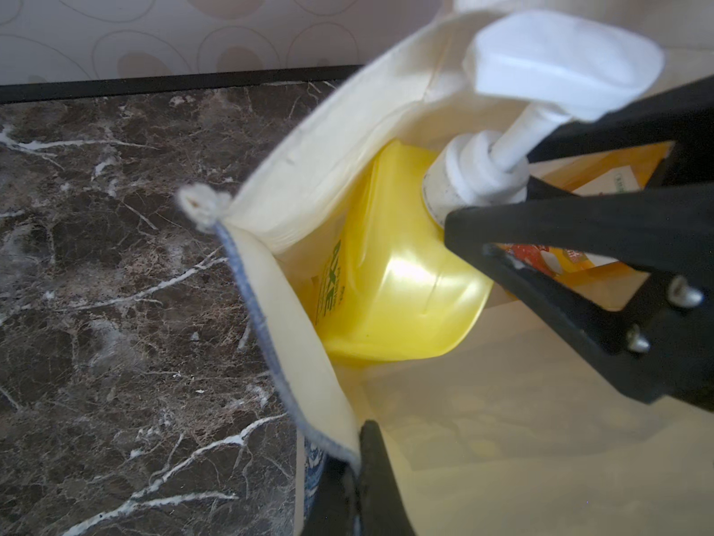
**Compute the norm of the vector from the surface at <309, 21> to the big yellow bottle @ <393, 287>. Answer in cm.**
roughly 38.1cm

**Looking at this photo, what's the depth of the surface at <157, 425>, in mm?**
roughly 281mm

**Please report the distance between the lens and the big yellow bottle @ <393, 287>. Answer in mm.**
roughly 128mm

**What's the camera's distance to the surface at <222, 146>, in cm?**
roughly 34.8cm

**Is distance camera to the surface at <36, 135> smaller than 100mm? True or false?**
false

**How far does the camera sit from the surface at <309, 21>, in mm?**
roughly 365mm

